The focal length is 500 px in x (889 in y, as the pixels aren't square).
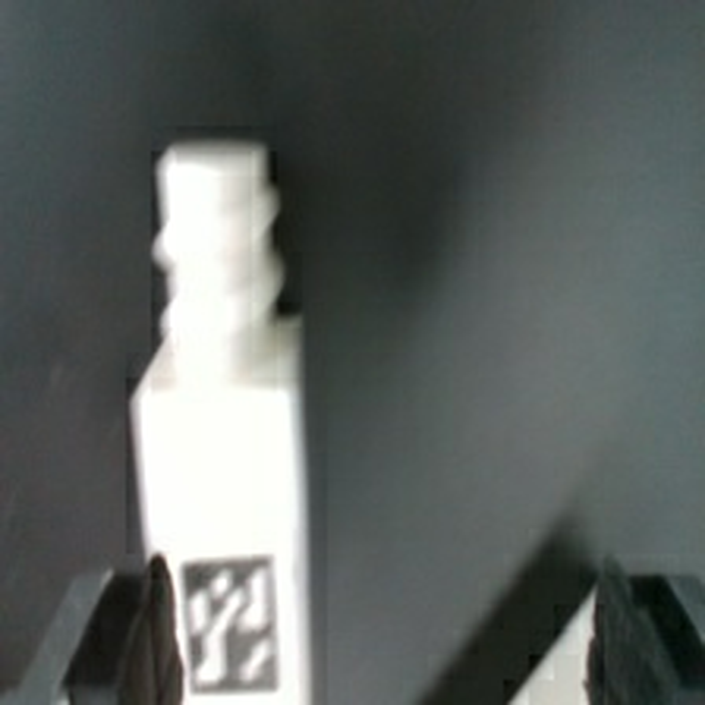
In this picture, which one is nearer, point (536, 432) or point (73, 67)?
point (73, 67)

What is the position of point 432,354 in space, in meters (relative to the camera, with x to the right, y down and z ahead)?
(0.020, 0.001, 0.130)

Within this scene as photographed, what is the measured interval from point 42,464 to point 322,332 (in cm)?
7.4

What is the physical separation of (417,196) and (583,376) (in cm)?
5.4

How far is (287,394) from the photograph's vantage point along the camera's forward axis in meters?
0.099

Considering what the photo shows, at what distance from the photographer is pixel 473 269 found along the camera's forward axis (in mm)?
127

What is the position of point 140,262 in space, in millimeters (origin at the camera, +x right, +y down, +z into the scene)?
(-52, -11, 120)

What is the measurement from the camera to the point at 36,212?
117 millimetres

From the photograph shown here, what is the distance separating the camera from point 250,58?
0.376 ft

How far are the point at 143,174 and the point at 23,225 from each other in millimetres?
29

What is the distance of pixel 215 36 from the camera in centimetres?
11.3

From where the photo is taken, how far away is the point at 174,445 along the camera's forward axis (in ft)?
0.321

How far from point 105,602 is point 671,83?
13.7 centimetres

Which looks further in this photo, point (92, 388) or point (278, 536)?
point (92, 388)

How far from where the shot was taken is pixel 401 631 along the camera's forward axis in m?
0.144

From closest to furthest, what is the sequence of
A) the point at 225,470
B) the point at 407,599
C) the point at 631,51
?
the point at 225,470 < the point at 631,51 < the point at 407,599

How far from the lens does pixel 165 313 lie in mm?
123

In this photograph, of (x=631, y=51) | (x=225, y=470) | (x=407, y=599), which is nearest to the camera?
(x=225, y=470)

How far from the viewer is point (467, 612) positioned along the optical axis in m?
0.144

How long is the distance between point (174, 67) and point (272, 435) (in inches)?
2.13

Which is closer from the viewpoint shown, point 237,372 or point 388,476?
point 237,372

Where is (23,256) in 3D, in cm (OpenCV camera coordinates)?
(-7.9, -1.2, 11.8)
